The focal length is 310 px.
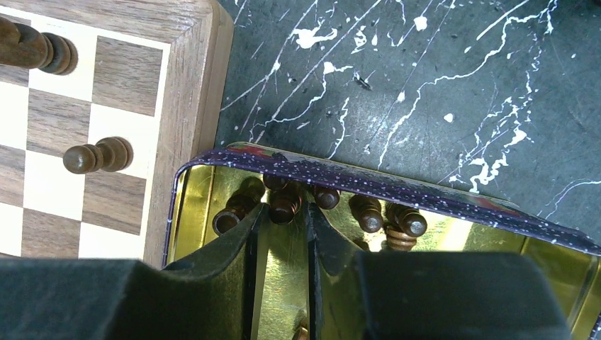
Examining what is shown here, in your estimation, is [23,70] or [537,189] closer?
[23,70]

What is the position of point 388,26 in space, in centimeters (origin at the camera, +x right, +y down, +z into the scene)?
(4.3, -7.2, 15.1)

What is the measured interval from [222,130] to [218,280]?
0.12 m

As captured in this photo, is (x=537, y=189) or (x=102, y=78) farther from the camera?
(x=537, y=189)

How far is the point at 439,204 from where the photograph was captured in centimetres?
11.6

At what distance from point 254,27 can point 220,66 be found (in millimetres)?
28

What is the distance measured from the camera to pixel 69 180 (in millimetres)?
149

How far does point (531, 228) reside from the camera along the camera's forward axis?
0.11 m

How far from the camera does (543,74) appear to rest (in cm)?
15.0

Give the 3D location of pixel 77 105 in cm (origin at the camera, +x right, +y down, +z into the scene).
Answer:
(-10.4, -3.2, 14.2)

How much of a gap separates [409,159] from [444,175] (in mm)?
21

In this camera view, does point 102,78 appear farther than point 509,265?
Yes

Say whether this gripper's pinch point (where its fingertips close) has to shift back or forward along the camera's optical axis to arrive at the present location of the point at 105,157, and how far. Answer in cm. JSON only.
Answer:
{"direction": "back", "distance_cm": 2.0}

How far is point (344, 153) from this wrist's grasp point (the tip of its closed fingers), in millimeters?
44

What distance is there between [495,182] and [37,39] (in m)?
0.22

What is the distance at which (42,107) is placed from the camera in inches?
5.63

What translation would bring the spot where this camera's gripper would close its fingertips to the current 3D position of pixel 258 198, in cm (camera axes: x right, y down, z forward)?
(-1.5, -0.4, 1.4)

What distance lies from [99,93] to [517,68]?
0.658 feet

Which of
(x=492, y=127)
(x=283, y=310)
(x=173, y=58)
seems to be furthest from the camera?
(x=283, y=310)

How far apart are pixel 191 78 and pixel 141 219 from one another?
2.88 inches

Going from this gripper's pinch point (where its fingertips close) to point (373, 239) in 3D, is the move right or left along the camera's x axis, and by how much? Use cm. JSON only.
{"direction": "right", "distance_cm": 4.7}

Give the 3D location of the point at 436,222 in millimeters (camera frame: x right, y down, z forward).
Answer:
(72, 26, 162)

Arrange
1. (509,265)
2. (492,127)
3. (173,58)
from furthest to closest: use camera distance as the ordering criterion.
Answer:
1. (492,127)
2. (173,58)
3. (509,265)

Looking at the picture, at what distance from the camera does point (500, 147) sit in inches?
6.22

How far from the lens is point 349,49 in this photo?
0.15 m

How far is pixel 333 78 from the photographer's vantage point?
0.16m

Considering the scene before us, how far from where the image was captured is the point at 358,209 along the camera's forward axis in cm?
14.7
